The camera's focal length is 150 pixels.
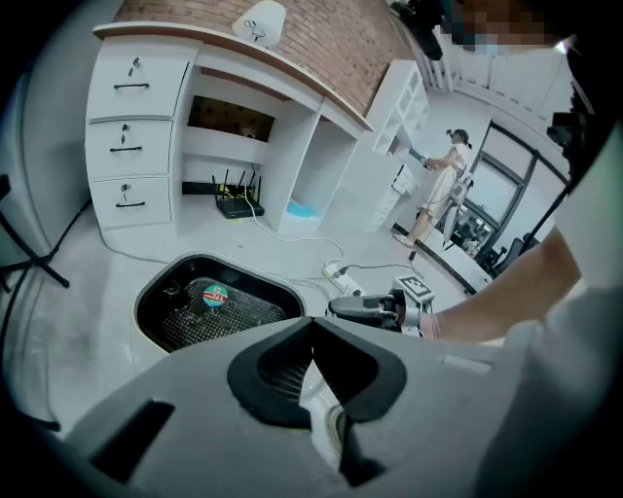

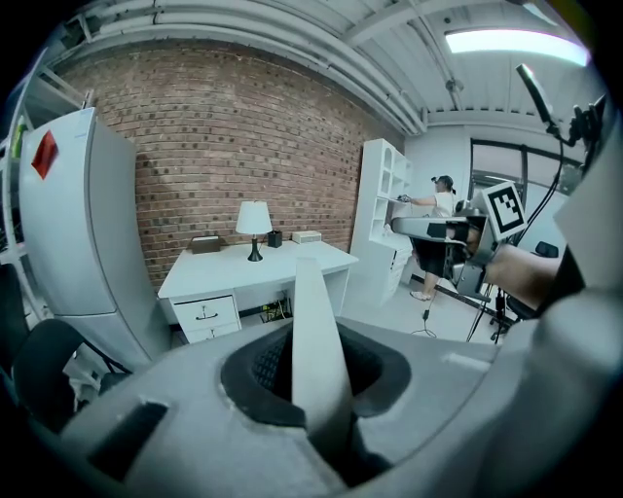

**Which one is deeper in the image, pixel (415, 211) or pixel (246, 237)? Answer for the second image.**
pixel (415, 211)

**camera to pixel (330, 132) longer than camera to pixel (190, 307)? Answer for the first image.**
Yes

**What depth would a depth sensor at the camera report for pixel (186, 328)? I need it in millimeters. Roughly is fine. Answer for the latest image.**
568

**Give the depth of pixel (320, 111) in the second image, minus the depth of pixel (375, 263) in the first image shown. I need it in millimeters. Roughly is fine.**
157

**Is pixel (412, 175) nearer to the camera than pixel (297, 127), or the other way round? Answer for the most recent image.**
pixel (297, 127)

